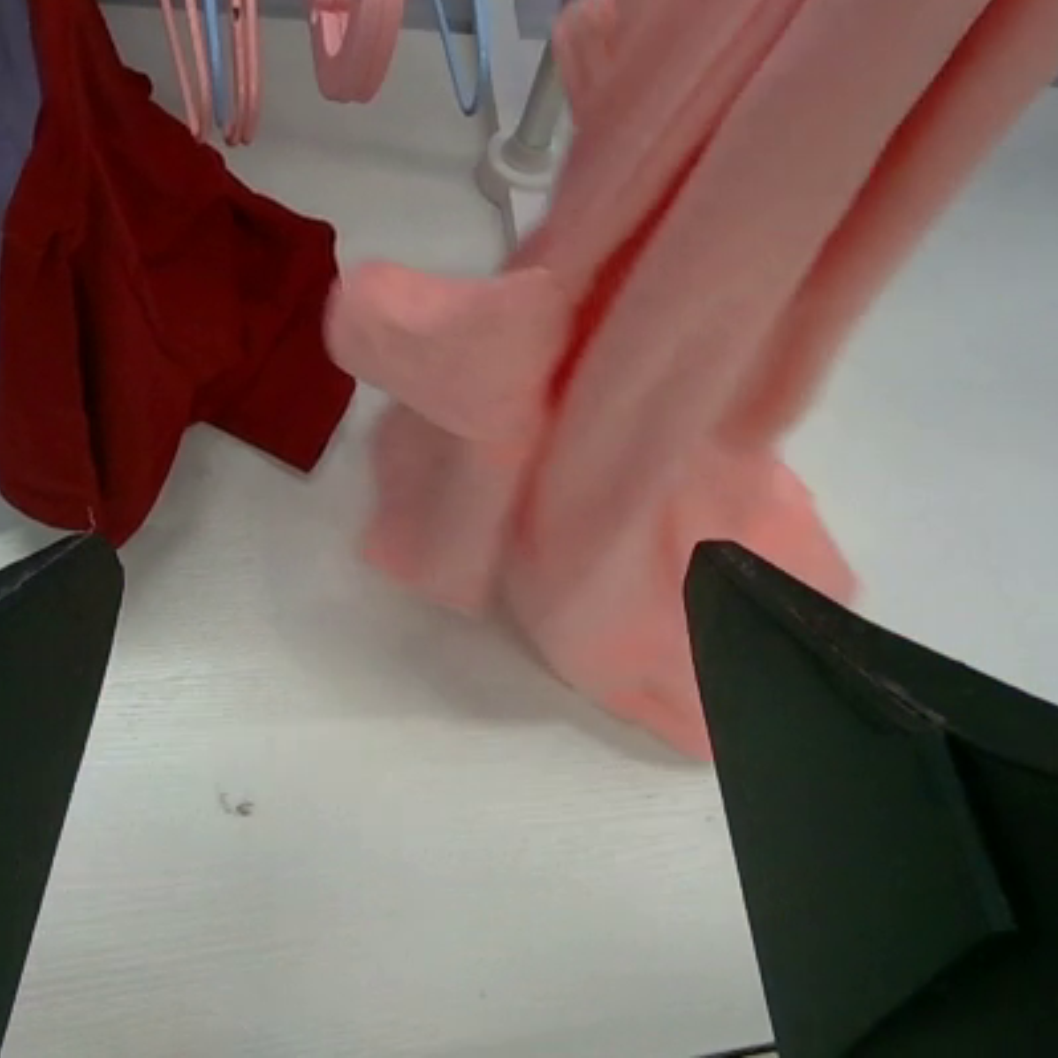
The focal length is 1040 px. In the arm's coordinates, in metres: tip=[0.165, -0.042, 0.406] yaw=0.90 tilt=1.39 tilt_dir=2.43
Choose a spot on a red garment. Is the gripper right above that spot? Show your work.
Red garment: at (94, 343)
Going straight down, the gripper lands at: (238, 869)
Error right in the picture ≈ -0.084 m
Error up in the picture ≈ 0.173 m
Picture right, in the arm's axes = (cos(yaw), sin(yaw)) = (cos(0.90), sin(0.90)) = (0.622, 0.783)
Picture up, in the arm's axes = (-sin(yaw), cos(yaw)) = (-0.783, 0.622)
Move = error right × picture right + error up × picture up = -0.084 × (0.622, 0.783) + 0.173 × (-0.783, 0.622) = (-0.188, 0.042) m
Goal = tip + move = (0.165, -0.042) + (-0.188, 0.042) = (-0.023, 0.000) m
Length of the move = √((-0.188)² + 0.042²) = 0.193 m
Lined up (within 0.02 m)? 0.193 ≥ 0.02, so no
